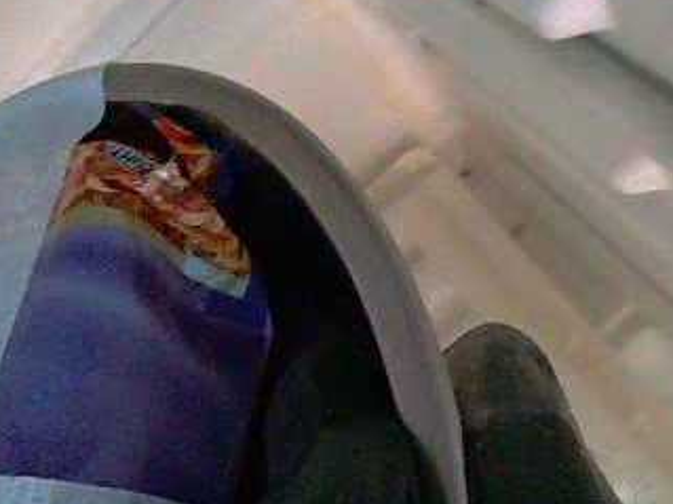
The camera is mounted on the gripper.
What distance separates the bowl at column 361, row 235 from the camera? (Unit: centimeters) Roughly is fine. It's about 9 cm away.
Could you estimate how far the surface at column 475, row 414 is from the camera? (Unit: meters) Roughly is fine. 0.07 m, roughly.
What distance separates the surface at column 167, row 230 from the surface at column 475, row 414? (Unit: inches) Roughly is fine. approx 2 in
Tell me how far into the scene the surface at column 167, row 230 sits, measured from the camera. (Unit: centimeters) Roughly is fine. Depth: 11 cm.
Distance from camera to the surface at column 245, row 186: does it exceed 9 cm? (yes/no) Yes.
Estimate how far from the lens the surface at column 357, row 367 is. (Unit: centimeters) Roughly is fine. Depth: 9 cm.
